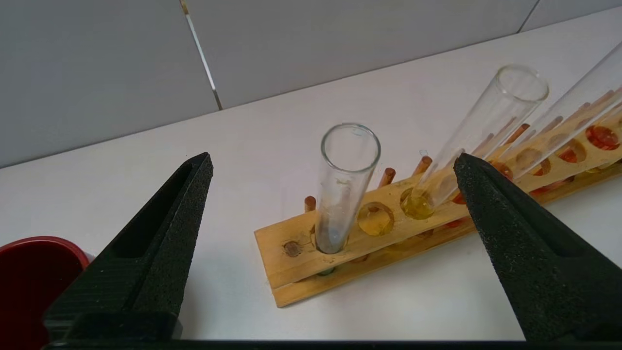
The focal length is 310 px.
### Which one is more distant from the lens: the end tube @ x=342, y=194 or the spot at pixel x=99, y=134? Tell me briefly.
The spot at pixel x=99, y=134 is deeper.

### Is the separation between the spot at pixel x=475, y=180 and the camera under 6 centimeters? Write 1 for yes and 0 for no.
0

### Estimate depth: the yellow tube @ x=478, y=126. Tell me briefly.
Depth: 12.7 centimeters.

